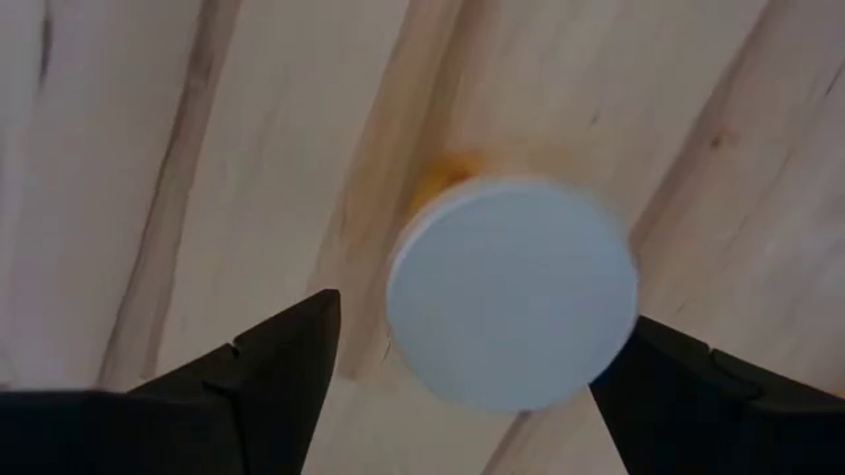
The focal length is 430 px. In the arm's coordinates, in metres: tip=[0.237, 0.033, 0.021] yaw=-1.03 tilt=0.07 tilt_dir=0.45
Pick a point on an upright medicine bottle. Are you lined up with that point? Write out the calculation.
Upright medicine bottle: at (514, 293)
Spot straight below the gripper: (465, 316)
Offset right in the image ≈ 0.006 m
Offset up in the image ≈ 0.017 m
Image right, in the arm's axes = (cos(yaw), sin(yaw)) = (cos(-1.03), sin(-1.03)) = (0.515, -0.857)
Image up, in the arm's axes = (-sin(yaw), cos(yaw)) = (0.857, 0.515)
Move = offset right * image right + offset up * image up = 0.006 * (0.515, -0.857) + 0.017 * (0.857, 0.515) = (0.018, 0.004) m
Target = tip + move = (0.237, 0.033) + (0.018, 0.004) = (0.255, 0.037) m
Length of the move = sqrt(0.018^2 + 0.004^2) = 0.018 m
Lined up (within 0.02 m)? 0.018 < 0.02, so yes
